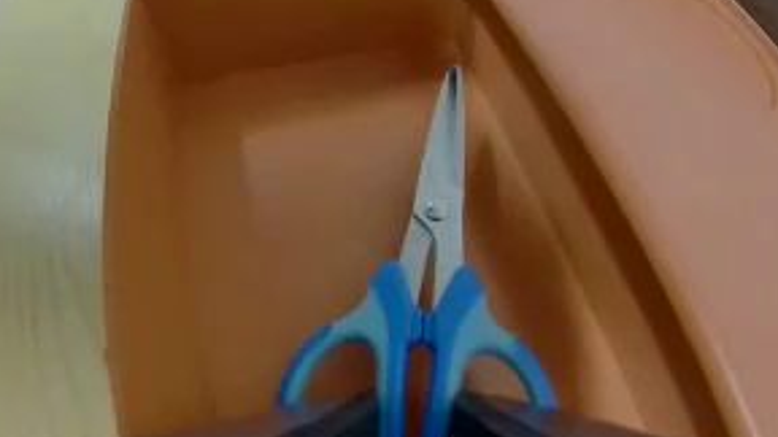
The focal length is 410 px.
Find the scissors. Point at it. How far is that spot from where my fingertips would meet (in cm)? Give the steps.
Where the fingertips would meet: pixel (393, 389), depth ≈ 10.7 cm
Scissors: pixel (390, 325), depth ≈ 11.2 cm
Forward = object depth - fingertip depth = 11.2 - 10.7 = 0.5 cm
Right of the fingertips ≈ -0.1 cm
Down from the fingertips ≈ -1.7 cm
Distance = sqrt(forward^2 + right^2 + down^2) = sqrt(0.5^2 + (-0.1)^2 + (-1.7)^2) = 1.8 cm
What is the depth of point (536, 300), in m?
0.147
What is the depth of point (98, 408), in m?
0.106
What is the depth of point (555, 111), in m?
0.138
